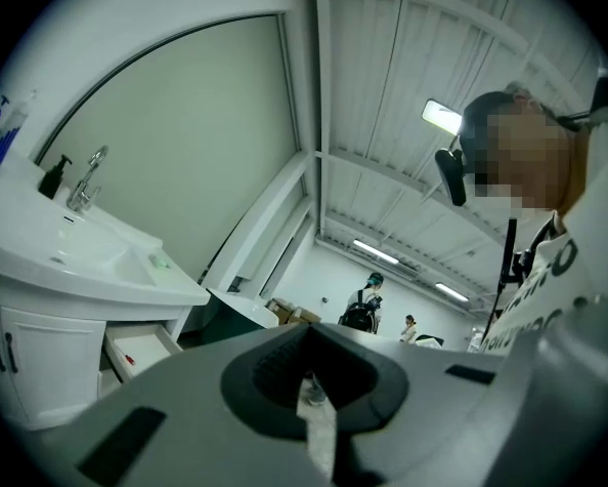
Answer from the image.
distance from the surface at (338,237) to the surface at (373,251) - 1.2 m
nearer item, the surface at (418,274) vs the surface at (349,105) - The surface at (349,105)
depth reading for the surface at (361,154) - 1.9 m
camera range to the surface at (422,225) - 2.3 m
